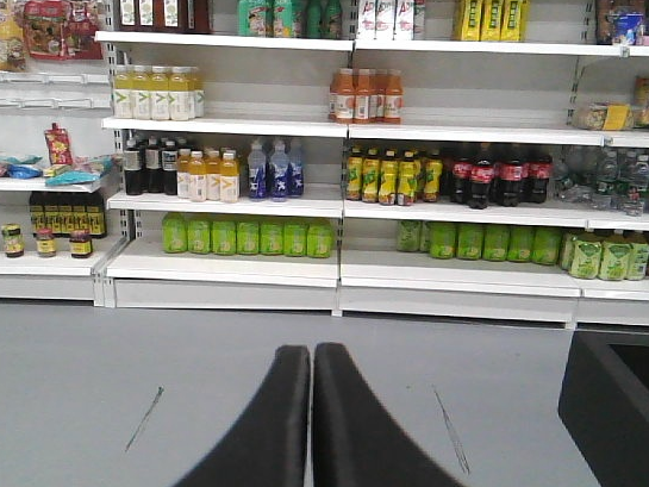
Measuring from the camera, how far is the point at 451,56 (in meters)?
2.29

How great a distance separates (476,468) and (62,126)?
6.610 ft

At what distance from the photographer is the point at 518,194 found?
89.30 inches

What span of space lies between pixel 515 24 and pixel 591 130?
0.49 metres

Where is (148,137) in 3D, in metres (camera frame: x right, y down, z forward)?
(-0.692, -0.416, 2.299)

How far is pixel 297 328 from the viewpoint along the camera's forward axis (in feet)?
7.08

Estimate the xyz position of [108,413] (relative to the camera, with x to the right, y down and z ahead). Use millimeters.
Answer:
(-602, 476, 1643)

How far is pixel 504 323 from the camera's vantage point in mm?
2275

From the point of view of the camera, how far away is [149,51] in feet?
7.51

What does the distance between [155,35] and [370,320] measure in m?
1.28

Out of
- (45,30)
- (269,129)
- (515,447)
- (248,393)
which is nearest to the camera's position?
(515,447)

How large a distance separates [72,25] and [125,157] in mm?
554

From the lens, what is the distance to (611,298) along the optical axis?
2191 millimetres

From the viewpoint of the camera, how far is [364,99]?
2159 millimetres

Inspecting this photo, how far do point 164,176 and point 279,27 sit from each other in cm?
70.4

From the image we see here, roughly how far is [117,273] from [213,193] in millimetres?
471

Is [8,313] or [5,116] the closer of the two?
[8,313]

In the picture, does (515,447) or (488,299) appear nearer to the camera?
(515,447)

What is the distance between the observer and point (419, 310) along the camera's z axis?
2232mm

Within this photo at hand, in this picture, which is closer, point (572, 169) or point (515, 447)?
point (515, 447)

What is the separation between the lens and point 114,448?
1506 millimetres

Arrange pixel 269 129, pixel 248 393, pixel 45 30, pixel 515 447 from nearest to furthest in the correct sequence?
pixel 515 447
pixel 248 393
pixel 269 129
pixel 45 30

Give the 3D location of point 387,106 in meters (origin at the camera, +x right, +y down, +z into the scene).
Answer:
(0.234, -0.512, 2.209)
